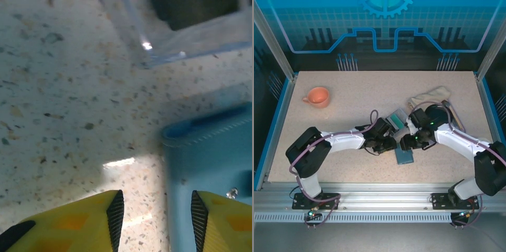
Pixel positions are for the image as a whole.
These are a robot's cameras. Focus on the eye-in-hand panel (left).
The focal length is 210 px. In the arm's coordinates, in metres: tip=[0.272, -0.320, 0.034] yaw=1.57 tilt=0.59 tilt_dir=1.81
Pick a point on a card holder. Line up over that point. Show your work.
Card holder: at (218, 157)
Spot straight below the gripper: (135, 177)
Offset right in the image: about 0.039 m
Offset up in the image: about 0.010 m
Image right, in the arm's axes = (cos(yaw), sin(yaw)) = (cos(1.57), sin(1.57)) = (0.001, 1.000)
Image up, in the arm's axes = (-sin(yaw), cos(yaw)) = (-1.000, 0.001)
Move = offset right * image right + offset up * image up = 0.039 * (0.001, 1.000) + 0.010 * (-1.000, 0.001) = (-0.010, 0.039) m
Goal = tip + move = (0.272, -0.320) + (-0.010, 0.039) = (0.262, -0.281) m
Length of the move = sqrt((-0.010)^2 + 0.039^2) = 0.040 m
Lined up before the move (within 0.02 m)? 0.040 >= 0.02, so no
